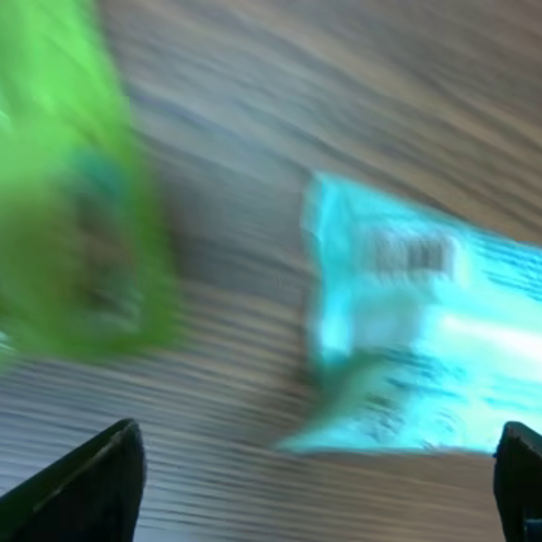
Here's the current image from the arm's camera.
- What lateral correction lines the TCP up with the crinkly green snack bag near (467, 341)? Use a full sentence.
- With respect to the gripper tips, the lateral displacement of the crinkly green snack bag near (467, 341) is 4.4 centimetres right.
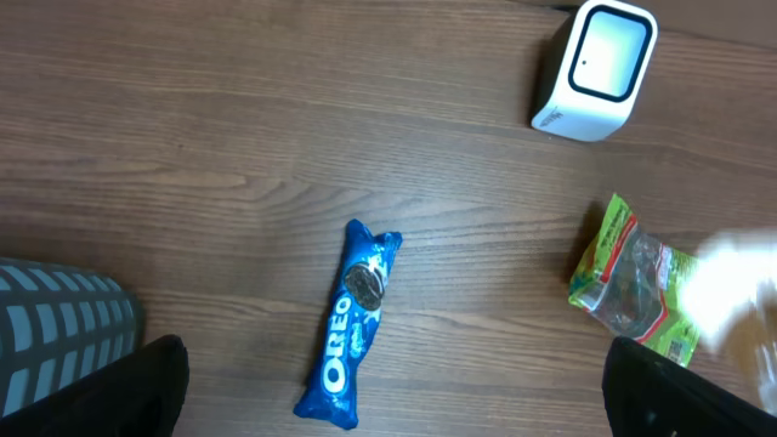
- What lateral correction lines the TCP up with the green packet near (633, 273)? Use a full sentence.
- With respect to the gripper tips, the lateral displacement of the green packet near (633, 273) is 25.8 centimetres right.
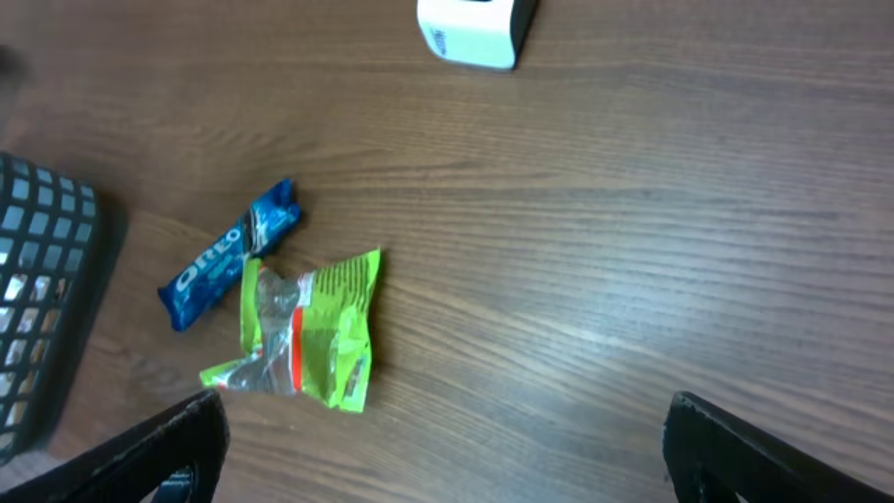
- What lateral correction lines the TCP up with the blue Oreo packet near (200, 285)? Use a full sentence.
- With respect to the gripper tips, the lateral displacement of the blue Oreo packet near (200, 285) is 25.0 centimetres left.
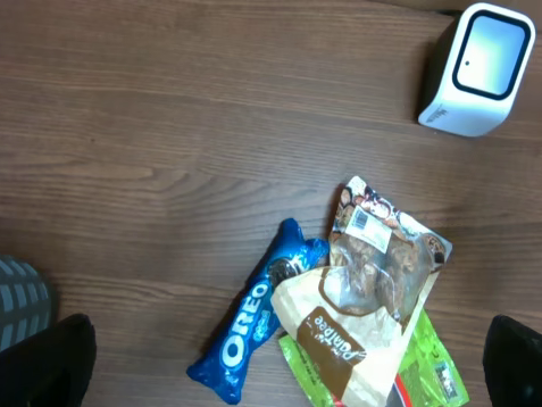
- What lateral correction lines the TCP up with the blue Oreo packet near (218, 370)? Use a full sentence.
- With respect to the gripper tips, the lateral displacement of the blue Oreo packet near (218, 370) is 6.4 centimetres left.
